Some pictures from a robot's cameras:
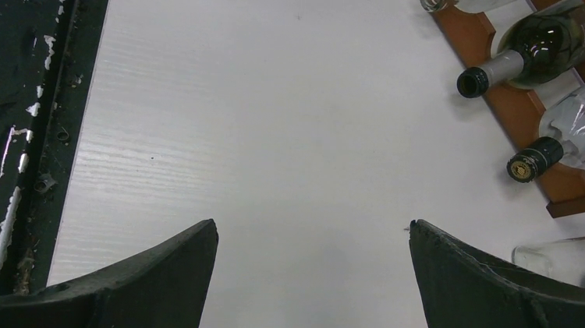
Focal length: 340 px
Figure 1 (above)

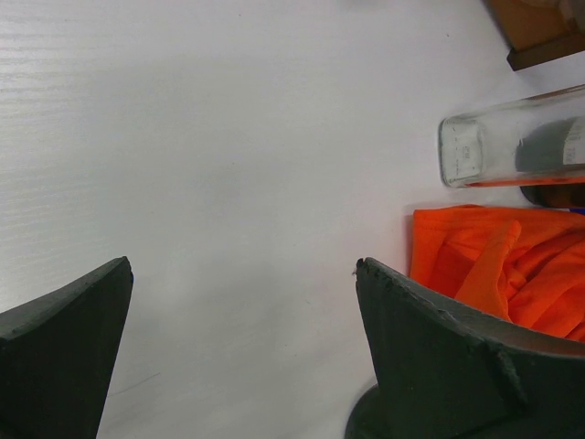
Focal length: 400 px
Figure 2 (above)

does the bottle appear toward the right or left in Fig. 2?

Right

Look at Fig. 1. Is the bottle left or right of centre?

Right

